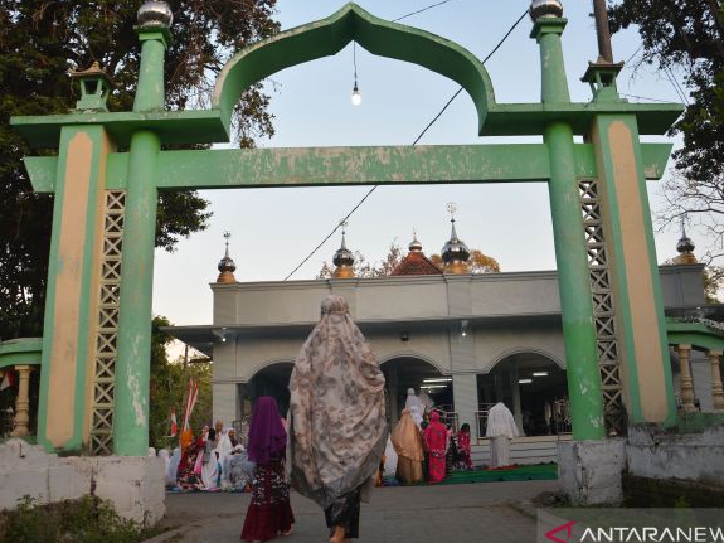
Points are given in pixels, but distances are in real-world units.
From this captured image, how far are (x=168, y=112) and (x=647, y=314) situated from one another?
5411 millimetres

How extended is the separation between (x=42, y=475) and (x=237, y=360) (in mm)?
12090

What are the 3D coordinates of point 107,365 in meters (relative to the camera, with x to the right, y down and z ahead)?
(-2.55, 0.95, 7.63)

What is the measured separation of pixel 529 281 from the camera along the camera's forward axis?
59.4 ft

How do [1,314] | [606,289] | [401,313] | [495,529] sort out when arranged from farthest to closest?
1. [401,313]
2. [1,314]
3. [606,289]
4. [495,529]

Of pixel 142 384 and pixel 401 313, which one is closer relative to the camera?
pixel 142 384

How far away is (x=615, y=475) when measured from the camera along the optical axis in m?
7.15

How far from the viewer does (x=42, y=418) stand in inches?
289

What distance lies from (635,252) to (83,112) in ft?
19.6

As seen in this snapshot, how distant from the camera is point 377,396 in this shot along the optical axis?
225 inches

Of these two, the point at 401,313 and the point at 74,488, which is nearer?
the point at 74,488

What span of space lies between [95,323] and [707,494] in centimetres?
580

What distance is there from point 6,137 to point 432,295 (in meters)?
10.4

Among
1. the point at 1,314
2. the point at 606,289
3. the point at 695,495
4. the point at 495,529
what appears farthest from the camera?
the point at 1,314

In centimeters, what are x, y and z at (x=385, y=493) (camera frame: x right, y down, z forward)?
(38, 351, 1186)

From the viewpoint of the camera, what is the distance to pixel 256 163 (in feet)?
26.2

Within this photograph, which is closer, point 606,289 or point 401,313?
point 606,289

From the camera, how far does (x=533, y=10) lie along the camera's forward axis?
8.37 metres

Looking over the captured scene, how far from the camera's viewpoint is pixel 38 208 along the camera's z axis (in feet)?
40.0

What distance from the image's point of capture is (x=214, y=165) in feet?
26.2

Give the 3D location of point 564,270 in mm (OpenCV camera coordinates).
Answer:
(2123, -13, 7708)

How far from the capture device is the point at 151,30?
8328mm

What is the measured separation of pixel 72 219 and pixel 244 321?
10.4 metres
